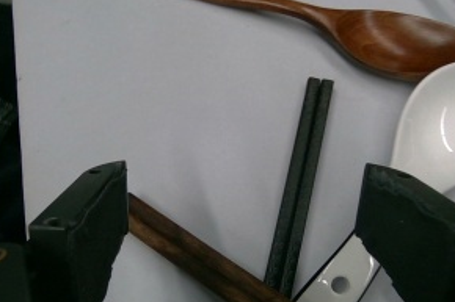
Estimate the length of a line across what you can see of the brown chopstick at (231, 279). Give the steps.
Actual size ~ 1.2 cm
Edges: (220, 297), (239, 268)
Size in the image = sqrt((239 - 220)**2 + (297 - 268)**2) = 35 px
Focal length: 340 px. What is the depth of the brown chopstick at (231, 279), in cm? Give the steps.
Depth = focal length * actual size / size in the image = 340 * 1.2 / 35 = 11.7 cm
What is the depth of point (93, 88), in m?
0.176
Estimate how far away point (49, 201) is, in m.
0.147
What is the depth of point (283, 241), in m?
0.131
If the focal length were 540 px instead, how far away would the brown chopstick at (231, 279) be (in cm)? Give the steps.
Depth = focal length * actual size / size in the image = 540 * 1.2 / 35 = 18.5 cm
